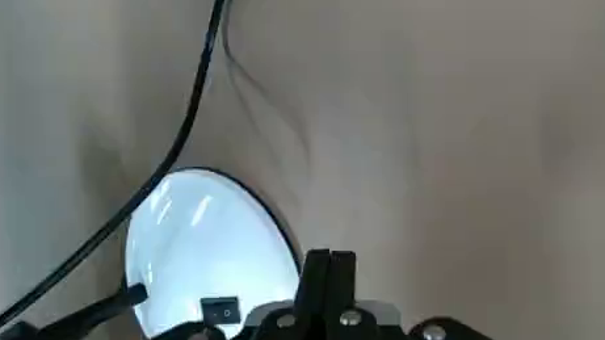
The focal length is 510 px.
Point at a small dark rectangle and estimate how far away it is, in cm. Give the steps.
Location: (222, 310)
Endpoints: (204, 312), (240, 309)
Apparent size = sqrt((240 - 204)^2 + (312 - 309)^2) = 36 px
True size ≈ 2.0 cm
Distance = focal length * true size / apparent size = 510 * 2.0 / 36 = 28.3 cm
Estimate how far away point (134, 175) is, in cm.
34.3
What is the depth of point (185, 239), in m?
0.30
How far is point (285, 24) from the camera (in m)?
0.27
